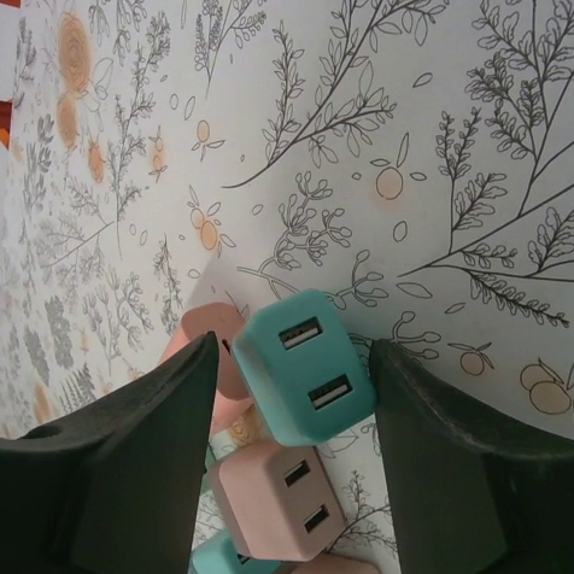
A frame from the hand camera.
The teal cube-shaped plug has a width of 33 mm.
